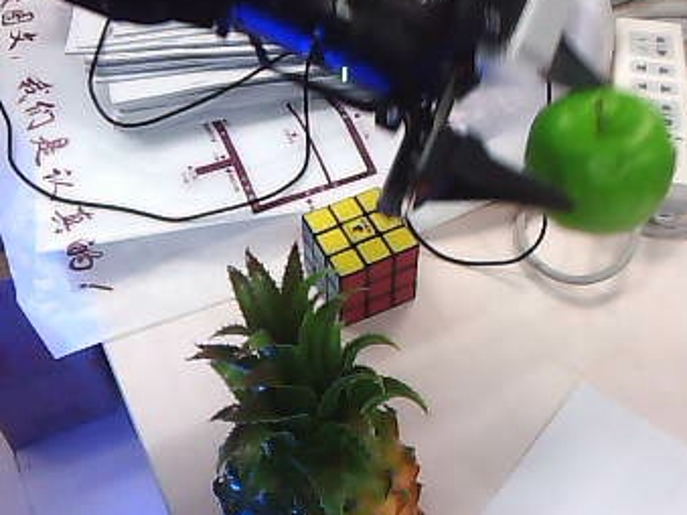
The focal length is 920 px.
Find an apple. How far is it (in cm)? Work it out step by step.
Pixel: (602, 144)
Edge pixels: (570, 94), (637, 226)
Size in pixels = sqrt((637 - 570)^2 + (226 - 94)^2) = 148 px
True size: about 7.9 cm
Distance = focal length * true size / size in pixels = 920 * 7.9 / 148 = 49.1 cm
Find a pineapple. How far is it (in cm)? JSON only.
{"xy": [319, 489], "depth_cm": 36.6}
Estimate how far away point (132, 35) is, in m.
0.680
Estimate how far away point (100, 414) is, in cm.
138.1
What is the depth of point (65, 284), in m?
0.623
